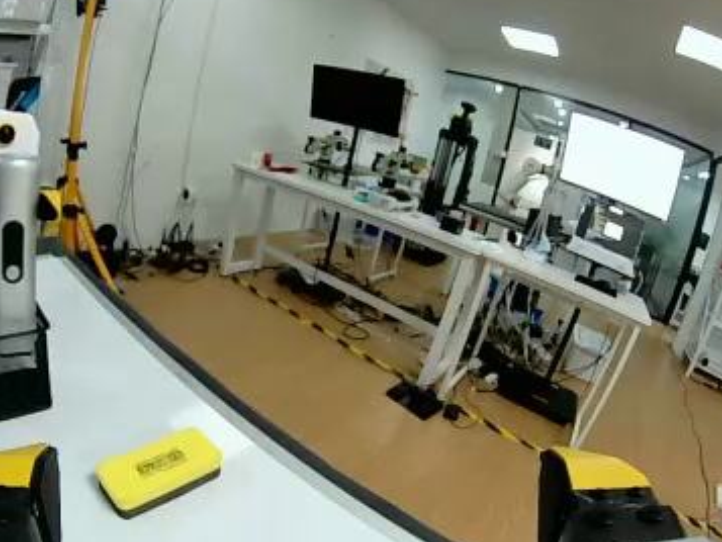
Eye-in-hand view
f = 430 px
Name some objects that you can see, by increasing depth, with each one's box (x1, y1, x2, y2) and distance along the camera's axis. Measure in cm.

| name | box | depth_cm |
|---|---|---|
| yellow whiteboard eraser | [95, 429, 222, 518] | 29.7 |
| white workbench | [435, 243, 651, 447] | 131.4 |
| white projection screen | [560, 111, 684, 220] | 145.0 |
| white workbench | [220, 164, 483, 386] | 167.7 |
| black monitor | [309, 65, 404, 136] | 236.2 |

